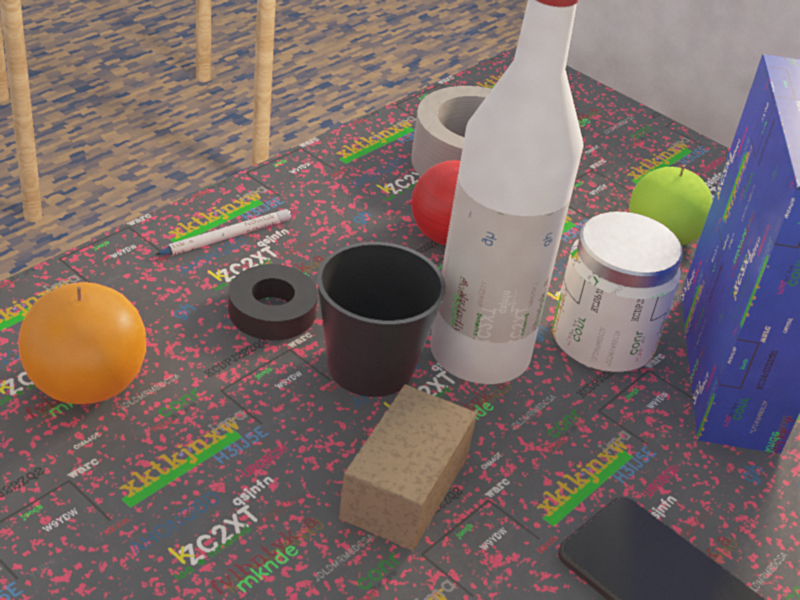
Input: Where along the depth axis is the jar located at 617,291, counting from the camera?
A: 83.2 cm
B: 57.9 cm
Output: A
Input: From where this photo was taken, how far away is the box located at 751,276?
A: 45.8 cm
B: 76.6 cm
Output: B
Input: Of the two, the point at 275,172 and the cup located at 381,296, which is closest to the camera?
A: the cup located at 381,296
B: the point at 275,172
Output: A
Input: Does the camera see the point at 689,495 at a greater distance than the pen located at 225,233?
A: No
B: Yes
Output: A
